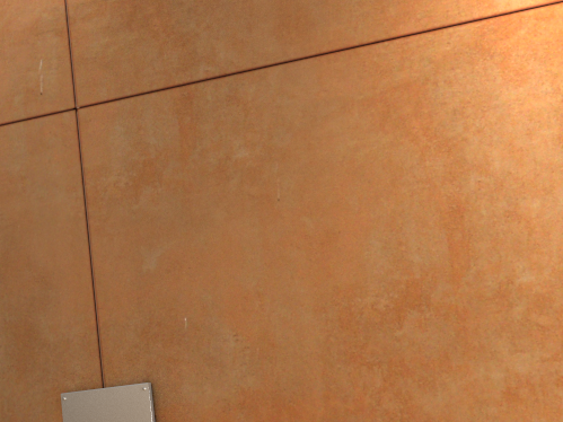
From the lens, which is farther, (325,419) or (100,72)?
(100,72)

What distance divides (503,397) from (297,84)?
804 mm

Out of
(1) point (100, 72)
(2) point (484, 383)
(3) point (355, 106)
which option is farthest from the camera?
(1) point (100, 72)

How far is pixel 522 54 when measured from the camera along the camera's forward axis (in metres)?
2.16

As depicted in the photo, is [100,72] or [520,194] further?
[100,72]

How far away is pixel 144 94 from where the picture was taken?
93.1 inches

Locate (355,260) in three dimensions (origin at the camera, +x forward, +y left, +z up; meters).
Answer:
(2.19, -0.16, -0.11)

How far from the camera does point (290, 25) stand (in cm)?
230

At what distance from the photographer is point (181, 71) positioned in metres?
2.35

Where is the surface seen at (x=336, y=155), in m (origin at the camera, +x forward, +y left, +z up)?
(2.23, -0.12, 0.12)

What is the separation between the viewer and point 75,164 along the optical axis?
239 cm

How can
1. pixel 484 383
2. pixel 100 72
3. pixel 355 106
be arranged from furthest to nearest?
pixel 100 72, pixel 355 106, pixel 484 383

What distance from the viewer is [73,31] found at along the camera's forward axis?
7.99 feet

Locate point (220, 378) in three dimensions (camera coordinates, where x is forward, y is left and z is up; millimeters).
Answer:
(2233, 136, -372)

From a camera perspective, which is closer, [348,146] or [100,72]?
[348,146]

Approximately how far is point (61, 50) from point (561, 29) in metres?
1.17

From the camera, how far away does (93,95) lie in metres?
2.40

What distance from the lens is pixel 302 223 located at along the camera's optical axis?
7.32 feet

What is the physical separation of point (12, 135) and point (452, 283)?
3.67 ft

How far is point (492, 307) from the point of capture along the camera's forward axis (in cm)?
211

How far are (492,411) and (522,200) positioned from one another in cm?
44

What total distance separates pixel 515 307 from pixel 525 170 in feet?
0.93

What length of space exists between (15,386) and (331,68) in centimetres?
105
